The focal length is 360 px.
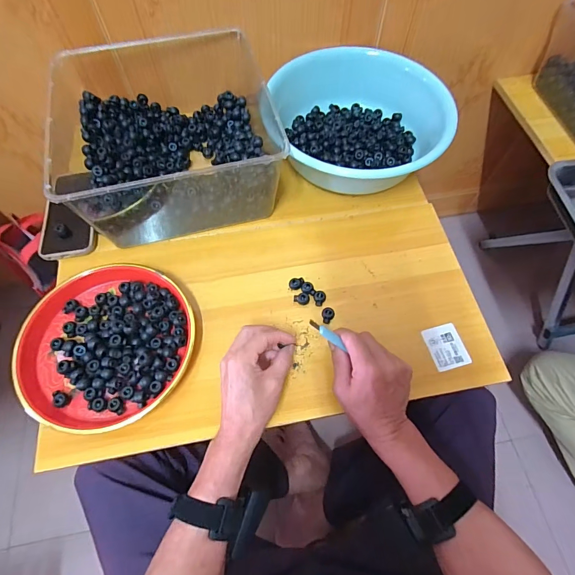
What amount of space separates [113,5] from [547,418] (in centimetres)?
105.3

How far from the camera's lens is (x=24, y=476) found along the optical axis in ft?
2.659

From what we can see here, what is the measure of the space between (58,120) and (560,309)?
1.122 metres

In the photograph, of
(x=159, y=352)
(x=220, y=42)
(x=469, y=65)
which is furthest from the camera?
(x=469, y=65)

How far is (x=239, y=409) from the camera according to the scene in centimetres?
38.5

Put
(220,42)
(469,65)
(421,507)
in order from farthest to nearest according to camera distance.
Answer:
(469,65) > (220,42) > (421,507)

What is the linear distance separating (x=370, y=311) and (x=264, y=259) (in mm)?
184

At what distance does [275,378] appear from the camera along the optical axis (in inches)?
15.97

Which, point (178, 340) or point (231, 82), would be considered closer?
point (178, 340)

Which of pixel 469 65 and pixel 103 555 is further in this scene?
pixel 469 65

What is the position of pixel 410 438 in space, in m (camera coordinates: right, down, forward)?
(0.138, 0.169, 0.400)

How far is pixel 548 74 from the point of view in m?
0.618

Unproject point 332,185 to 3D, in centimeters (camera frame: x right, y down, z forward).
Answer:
(7.2, -16.3, 57.2)

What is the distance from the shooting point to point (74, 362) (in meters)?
0.448

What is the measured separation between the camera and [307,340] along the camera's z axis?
48.7 centimetres

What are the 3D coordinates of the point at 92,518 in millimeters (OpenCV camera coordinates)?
(-283, 336, 519)

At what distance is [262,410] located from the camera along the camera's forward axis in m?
0.394

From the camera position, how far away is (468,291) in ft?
1.698

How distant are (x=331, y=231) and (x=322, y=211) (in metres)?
0.037

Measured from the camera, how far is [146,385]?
446mm

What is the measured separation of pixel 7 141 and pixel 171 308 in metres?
0.489

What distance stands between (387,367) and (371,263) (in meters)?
0.186

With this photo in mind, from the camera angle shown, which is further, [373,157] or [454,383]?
[373,157]
